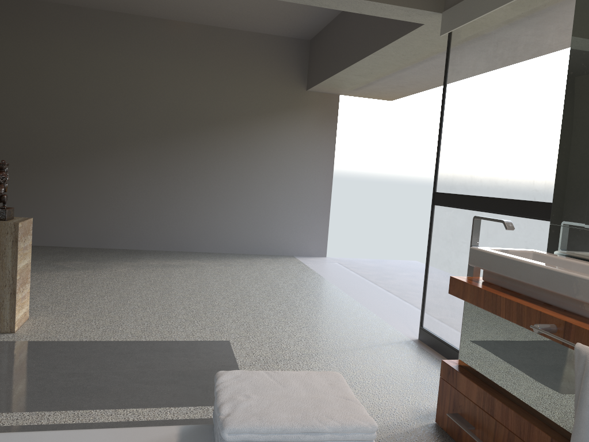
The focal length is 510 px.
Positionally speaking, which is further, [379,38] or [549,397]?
[379,38]

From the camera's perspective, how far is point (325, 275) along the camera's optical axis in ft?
19.4

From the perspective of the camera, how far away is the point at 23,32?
618cm

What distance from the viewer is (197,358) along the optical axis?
9.87 ft

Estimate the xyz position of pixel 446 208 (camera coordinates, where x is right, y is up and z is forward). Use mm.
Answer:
(1767, 91, 5925)

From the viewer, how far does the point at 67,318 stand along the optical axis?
141 inches

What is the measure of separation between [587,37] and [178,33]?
540cm

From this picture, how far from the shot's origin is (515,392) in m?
1.97

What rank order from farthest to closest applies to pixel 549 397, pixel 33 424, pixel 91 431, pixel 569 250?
pixel 569 250, pixel 33 424, pixel 549 397, pixel 91 431

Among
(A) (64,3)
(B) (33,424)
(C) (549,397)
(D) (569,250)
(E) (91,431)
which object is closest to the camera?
(E) (91,431)

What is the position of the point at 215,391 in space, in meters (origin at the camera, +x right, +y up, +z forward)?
(-0.18, -0.39, 1.13)

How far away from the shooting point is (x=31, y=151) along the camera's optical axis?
6319mm

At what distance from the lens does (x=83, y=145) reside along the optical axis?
6453 millimetres

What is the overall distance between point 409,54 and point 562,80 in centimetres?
141

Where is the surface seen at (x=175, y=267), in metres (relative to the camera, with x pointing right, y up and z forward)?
(-1.33, -0.58, 5.70)

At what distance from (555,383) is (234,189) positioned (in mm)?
5548

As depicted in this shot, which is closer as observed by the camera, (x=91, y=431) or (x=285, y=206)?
(x=91, y=431)

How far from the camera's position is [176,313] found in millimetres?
3917

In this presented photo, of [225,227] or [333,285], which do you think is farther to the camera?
[225,227]

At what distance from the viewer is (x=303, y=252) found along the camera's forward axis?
7273 mm

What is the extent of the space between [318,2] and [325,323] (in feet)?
7.69

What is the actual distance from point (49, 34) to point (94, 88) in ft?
2.64

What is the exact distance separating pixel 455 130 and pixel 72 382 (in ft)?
16.1
